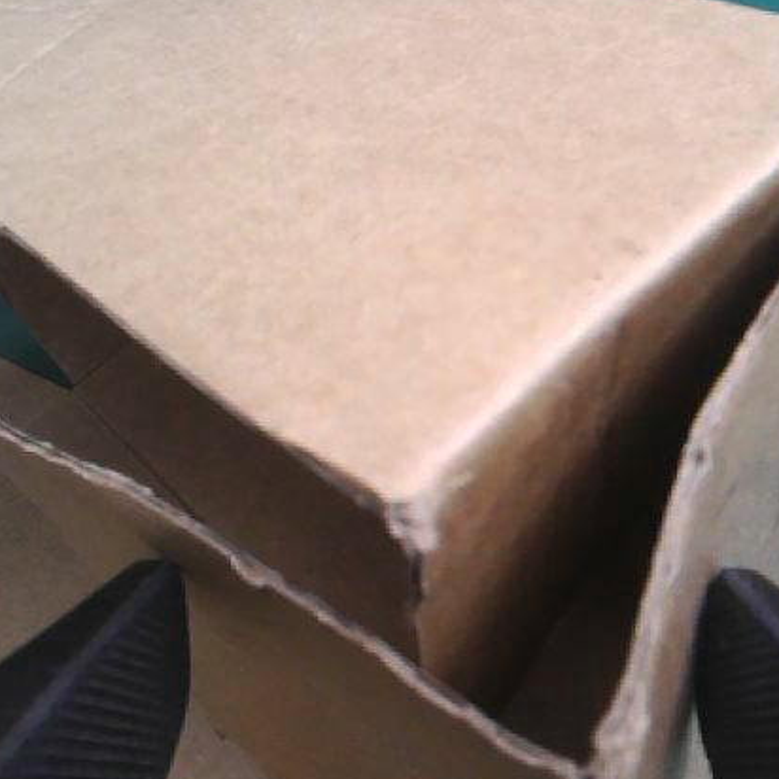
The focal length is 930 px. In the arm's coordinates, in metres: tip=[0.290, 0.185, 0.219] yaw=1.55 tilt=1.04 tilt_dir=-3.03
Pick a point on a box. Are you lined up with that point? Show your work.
Box: at (467, 295)
Where the gripper would land, going straight down: (445, 630)
Gap right in the picture ~ 0.009 m
Gap up in the picture ~ 0.026 m
Picture right, in the arm's axes = (cos(yaw), sin(yaw)) = (cos(1.55), sin(1.55)) = (0.021, 1.000)
Picture up, in the arm's axes = (-sin(yaw), cos(yaw)) = (-1.000, 0.021)
Move = gap right * picture right + gap up * picture up = 0.009 * (0.021, 1.000) + 0.026 * (-1.000, 0.021) = (-0.026, 0.010) m
Target = tip + move = (0.290, 0.185) + (-0.026, 0.010) = (0.264, 0.195) m
Length of the move = sqrt((-0.026)**2 + 0.010**2) = 0.028 m
Lined up (within 0.02 m)? 0.028 >= 0.02, so no
